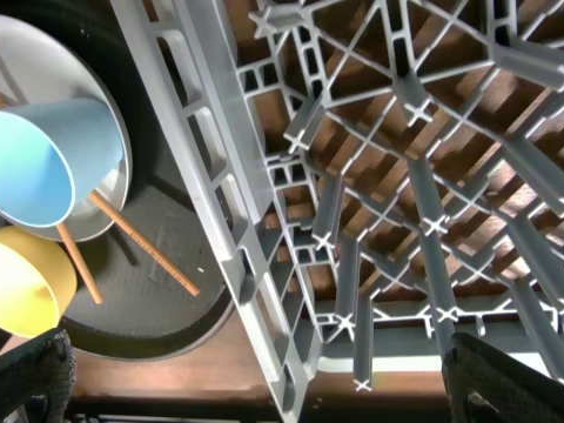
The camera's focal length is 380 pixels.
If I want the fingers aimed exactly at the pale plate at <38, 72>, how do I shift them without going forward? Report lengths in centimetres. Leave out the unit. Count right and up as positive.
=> -16.8, 4.7
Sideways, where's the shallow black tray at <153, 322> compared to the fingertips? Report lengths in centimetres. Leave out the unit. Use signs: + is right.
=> -10.6
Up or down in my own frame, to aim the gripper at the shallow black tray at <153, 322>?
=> down
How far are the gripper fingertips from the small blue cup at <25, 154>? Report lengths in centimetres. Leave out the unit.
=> 24.8
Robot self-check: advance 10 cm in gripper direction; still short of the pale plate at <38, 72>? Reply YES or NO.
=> YES
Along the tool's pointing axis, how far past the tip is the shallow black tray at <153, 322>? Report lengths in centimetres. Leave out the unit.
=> 24.3
